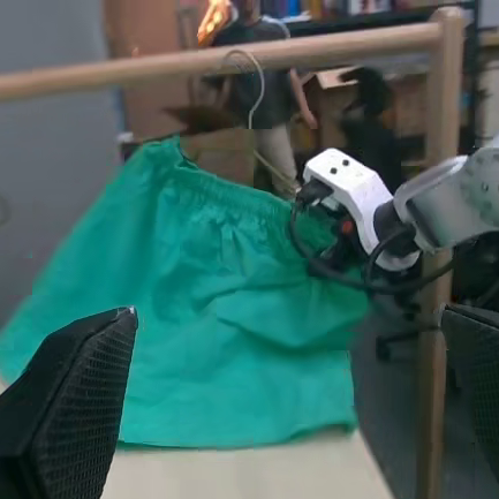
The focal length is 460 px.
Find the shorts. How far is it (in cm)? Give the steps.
Location: (197, 312)
Opposite edges: (139, 445), (280, 199)
Size in pixels = √((280 - 139)² + (445 - 199)²) = 284 px
Actual size ≈ 26.0 cm
Depth = focal length × actual size / size in pixels = 460 × 26.0 / 284 = 42.1 cm
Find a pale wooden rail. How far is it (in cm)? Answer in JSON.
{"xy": [163, 69], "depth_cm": 47.4}
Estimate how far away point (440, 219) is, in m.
0.349
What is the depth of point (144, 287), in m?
0.479
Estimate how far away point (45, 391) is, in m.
0.066
